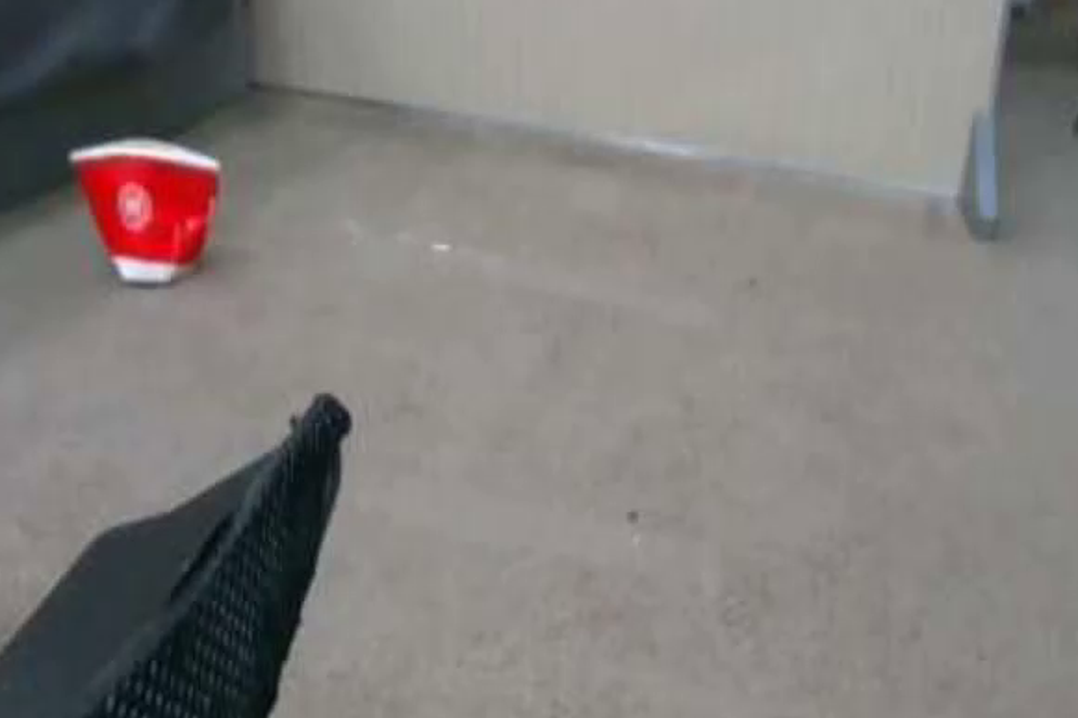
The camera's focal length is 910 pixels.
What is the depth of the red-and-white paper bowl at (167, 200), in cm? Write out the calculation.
True size: about 13.1 cm
Edges: (97, 226), (219, 182)
Size in the image = sqrt((219 - 97)^2 + (226 - 182)^2) = 130 px
Depth = focal length * true size / size in the image = 910 * 13.1 / 130 = 91.7 cm
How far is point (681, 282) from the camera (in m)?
1.08
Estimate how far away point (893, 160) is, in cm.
138.3
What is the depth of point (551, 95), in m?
1.44
